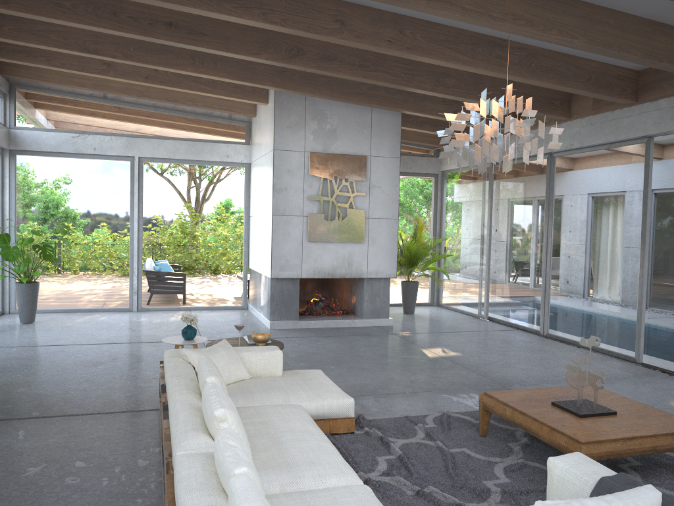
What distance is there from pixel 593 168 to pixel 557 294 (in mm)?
1888

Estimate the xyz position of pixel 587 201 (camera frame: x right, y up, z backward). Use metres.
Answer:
(3.43, 0.70, -7.99)

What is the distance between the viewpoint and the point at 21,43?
710cm

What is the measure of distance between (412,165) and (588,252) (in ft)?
14.7

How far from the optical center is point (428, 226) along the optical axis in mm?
11852

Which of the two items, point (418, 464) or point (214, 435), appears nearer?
point (214, 435)

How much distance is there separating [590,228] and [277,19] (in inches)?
197

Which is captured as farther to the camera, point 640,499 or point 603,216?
point 603,216

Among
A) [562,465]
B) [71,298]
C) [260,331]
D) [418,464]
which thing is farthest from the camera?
[71,298]

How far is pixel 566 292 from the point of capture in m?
8.37

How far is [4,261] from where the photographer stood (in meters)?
9.52

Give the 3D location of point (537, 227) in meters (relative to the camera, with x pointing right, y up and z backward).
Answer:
(3.10, 0.39, -9.01)

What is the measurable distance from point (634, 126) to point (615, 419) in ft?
14.7

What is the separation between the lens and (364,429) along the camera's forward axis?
4.46 metres

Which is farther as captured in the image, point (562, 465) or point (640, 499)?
point (562, 465)

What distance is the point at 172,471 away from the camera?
8.88ft

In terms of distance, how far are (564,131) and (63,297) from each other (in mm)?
8376

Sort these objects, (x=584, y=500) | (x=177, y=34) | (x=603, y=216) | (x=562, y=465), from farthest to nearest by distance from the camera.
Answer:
(x=603, y=216)
(x=177, y=34)
(x=562, y=465)
(x=584, y=500)

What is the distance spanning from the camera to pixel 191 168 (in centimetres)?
1040

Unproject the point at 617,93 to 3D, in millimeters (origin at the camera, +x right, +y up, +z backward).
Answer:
(3298, 1880, -6873)

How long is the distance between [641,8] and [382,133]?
14.4ft

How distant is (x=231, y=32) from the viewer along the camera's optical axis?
6.64 meters

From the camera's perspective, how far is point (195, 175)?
1042 centimetres
